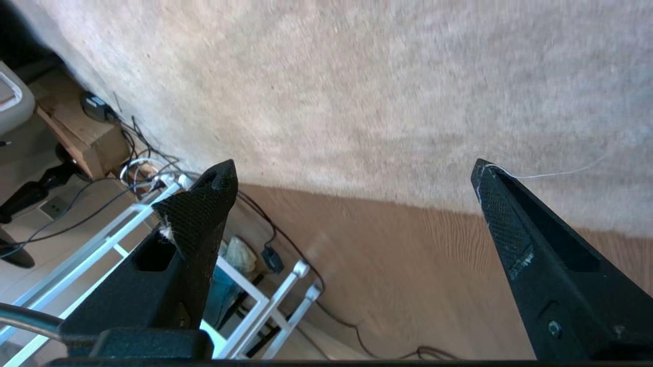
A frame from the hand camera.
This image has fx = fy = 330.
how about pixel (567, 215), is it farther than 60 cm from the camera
no

